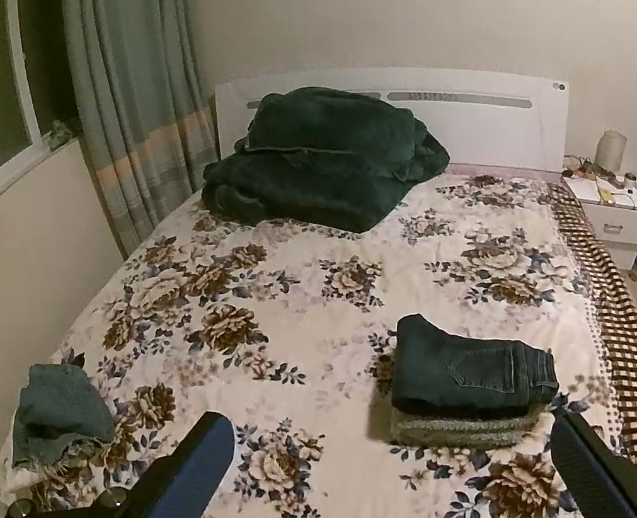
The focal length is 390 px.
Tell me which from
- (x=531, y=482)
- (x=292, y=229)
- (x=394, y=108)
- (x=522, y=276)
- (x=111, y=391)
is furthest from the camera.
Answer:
(x=394, y=108)

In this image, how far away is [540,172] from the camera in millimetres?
1606

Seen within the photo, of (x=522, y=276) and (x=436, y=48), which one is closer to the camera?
(x=522, y=276)

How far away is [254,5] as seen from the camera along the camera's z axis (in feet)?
5.349

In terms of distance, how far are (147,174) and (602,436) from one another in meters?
1.868

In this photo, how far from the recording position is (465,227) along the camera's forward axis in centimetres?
125.7

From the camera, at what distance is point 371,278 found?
1.090 metres

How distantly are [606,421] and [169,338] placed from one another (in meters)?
1.090

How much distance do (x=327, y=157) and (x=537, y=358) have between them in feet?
3.434

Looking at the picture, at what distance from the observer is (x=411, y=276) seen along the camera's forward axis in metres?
1.075

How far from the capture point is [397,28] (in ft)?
5.108

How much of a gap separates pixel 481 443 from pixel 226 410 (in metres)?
0.539

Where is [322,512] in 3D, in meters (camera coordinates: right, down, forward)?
(-0.011, 0.446, 0.580)

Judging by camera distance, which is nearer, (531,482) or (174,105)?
(531,482)

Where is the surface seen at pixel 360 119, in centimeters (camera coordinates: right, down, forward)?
(15.7, -58.2, 152.4)

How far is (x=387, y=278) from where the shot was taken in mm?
1081

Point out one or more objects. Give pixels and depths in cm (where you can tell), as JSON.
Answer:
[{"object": "headboard", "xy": [482, 108], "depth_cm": 159.8}, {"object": "large dark green blanket", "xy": [319, 171], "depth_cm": 139.3}, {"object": "crumpled blue-green garment", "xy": [60, 423]}, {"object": "bed", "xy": [325, 505], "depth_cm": 59.0}, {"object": "folded grey garment", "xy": [457, 429], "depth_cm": 60.9}]

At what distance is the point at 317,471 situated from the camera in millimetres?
647
